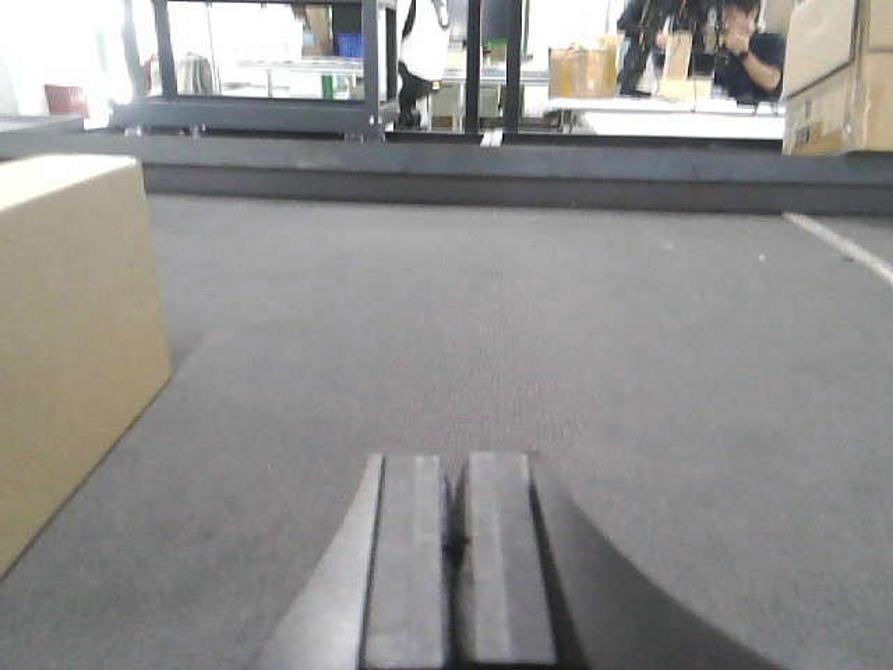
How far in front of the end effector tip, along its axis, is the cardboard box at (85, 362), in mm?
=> 250 mm
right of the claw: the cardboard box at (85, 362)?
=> Nope
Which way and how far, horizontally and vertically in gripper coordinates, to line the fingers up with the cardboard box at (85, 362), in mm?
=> 196 mm left; 93 mm down
